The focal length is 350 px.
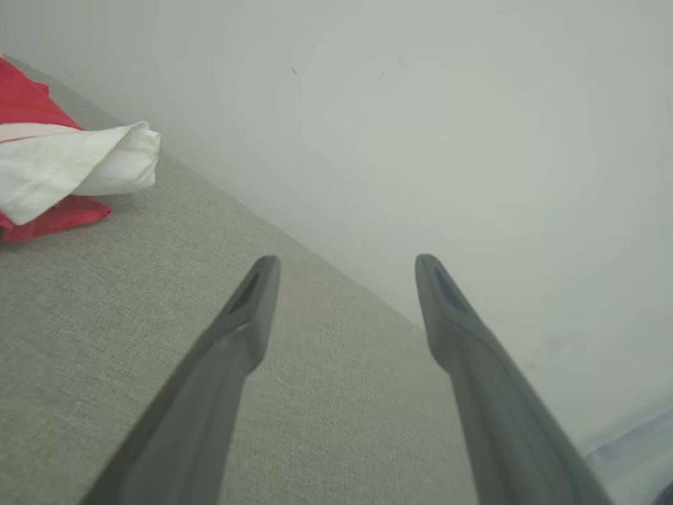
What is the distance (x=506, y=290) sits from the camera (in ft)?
2.367

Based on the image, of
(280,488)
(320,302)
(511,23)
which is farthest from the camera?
(511,23)

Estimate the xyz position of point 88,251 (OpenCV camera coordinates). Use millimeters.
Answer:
(-172, -1, 247)

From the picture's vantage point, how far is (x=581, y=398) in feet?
2.943

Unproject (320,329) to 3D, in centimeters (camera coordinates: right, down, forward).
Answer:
(-1.6, 7.8, 35.4)

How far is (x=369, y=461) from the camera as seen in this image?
0.277 metres

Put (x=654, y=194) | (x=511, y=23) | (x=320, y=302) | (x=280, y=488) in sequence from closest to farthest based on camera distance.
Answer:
(x=280, y=488) < (x=320, y=302) < (x=511, y=23) < (x=654, y=194)

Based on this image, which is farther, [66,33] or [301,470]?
[66,33]

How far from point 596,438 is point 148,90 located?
1447 mm

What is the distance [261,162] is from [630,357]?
1.013 metres

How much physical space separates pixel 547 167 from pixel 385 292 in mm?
390

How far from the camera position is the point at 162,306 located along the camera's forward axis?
254 mm

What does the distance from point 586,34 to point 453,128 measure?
0.244 metres

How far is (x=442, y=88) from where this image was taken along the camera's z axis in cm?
53.3

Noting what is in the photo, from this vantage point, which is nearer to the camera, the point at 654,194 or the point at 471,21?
the point at 471,21

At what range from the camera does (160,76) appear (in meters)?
0.533

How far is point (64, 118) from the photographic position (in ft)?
0.780

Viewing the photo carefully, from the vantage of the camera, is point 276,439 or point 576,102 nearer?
point 276,439

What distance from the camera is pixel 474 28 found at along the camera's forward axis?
19.32 inches

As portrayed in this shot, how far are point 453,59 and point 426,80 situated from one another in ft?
0.166

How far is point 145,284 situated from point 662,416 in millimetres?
1405

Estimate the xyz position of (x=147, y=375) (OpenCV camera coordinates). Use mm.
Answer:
(-113, 74, 215)

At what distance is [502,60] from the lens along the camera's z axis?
0.510 metres
